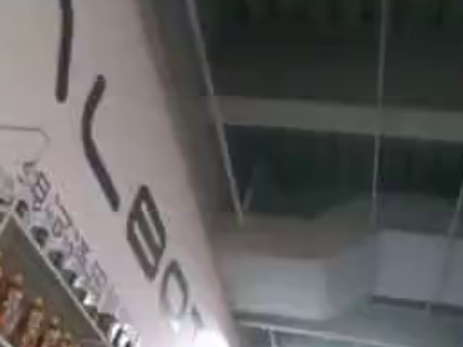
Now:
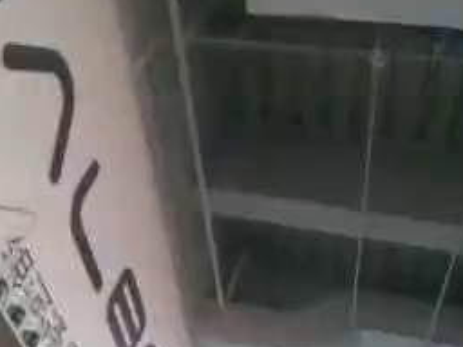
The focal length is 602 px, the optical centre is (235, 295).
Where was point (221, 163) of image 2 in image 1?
[229, 69]
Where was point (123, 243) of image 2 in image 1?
[136, 159]
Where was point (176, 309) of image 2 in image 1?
[195, 224]
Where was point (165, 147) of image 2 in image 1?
[170, 55]
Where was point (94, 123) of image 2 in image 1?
[95, 34]
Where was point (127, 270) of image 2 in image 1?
[143, 187]
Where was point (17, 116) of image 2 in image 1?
[16, 32]
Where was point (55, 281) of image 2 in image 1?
[72, 202]
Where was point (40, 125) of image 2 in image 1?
[41, 40]
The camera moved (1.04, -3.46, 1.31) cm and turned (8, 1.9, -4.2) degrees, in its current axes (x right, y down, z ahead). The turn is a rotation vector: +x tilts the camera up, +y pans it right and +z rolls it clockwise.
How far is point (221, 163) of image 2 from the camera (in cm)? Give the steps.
Same point in image 1: (229, 69)
Lens distortion: small
Without the rotation = (229, 69) rotated by (-8, -1.9, 4.2) degrees = (223, 160)
Parallax in y = 160 - 163 = -3 px, too small to triangulate
Depth ≈ 425.6 cm
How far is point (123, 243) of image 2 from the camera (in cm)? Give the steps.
Same point in image 1: (136, 159)
Lens distortion: small
Without the rotation = (136, 159) rotated by (-8, -1.9, 4.2) degrees = (125, 237)
Parallax in y = 237 - 243 = -6 px, too small to triangulate
Depth ≈ 349.5 cm
